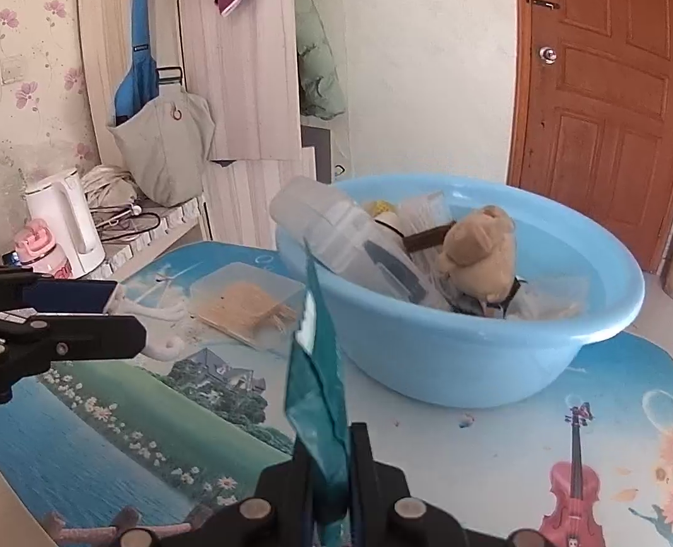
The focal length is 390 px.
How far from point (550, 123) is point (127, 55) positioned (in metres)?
1.510

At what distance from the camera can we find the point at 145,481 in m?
0.179

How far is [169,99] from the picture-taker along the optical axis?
2.818ft

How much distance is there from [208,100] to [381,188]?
0.808 metres

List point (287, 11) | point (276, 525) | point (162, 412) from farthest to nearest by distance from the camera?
point (287, 11) → point (162, 412) → point (276, 525)

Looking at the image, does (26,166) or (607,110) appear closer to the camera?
(26,166)

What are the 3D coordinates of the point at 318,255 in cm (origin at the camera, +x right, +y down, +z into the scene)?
(-0.8, -0.8, 17.7)

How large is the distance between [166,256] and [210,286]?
0.181m

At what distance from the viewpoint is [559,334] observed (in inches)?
5.60

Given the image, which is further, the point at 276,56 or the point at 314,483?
the point at 276,56

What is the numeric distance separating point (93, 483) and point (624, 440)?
343 millimetres

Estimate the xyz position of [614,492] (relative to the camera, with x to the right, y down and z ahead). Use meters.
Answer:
(0.166, 0.120, 0.156)

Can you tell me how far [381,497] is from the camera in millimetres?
77

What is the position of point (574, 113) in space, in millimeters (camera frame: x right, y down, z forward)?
(960, -692, 1274)

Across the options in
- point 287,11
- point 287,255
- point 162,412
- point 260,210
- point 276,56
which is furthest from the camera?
point 260,210

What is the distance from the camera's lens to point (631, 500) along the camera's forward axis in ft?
0.487

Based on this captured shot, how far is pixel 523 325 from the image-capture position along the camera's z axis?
0.479 feet

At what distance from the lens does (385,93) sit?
146.9 centimetres

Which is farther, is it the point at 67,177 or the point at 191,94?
the point at 191,94

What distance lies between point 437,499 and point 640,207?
182.1cm

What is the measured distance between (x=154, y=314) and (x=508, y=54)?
1.548 metres

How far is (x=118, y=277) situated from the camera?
2.513 feet

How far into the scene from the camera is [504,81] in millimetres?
1310
